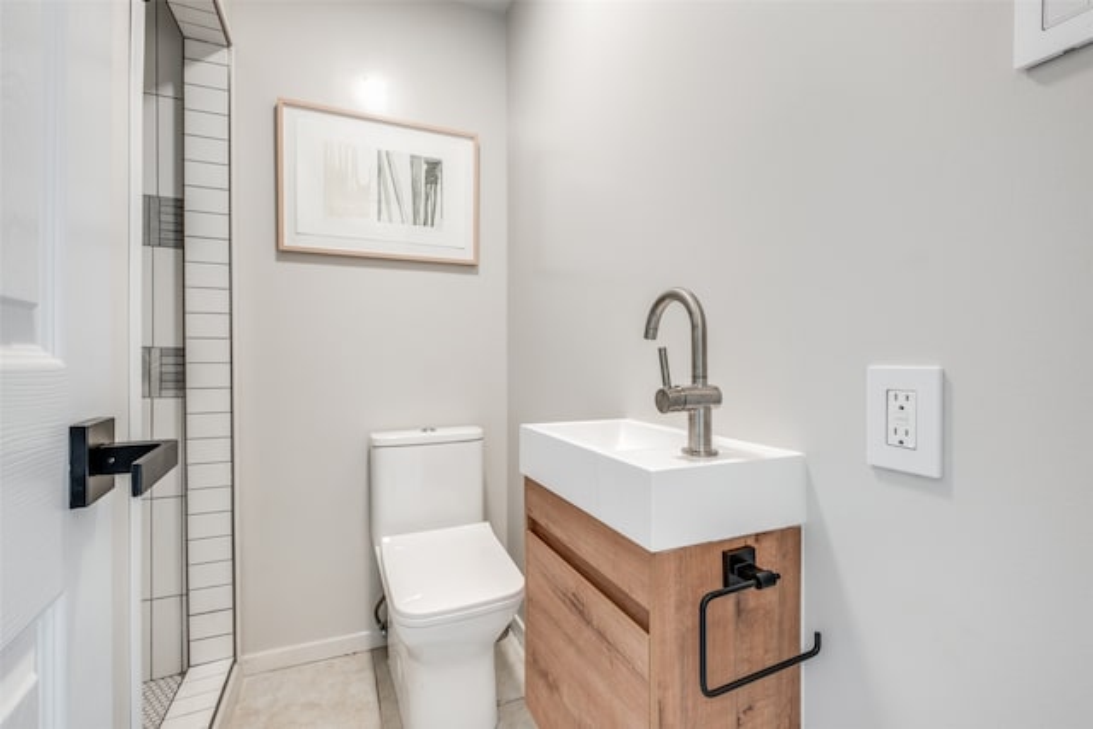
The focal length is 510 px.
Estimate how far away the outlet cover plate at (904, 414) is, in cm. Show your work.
Opposite edges: (906, 365), (906, 474)
Actual span ≈ 13.0 cm
Span in the image = 474 - 365 = 109 px
Distance from the camera = focal length × actual span / span in the image = 510 × 13.0 / 109 = 60.8 cm
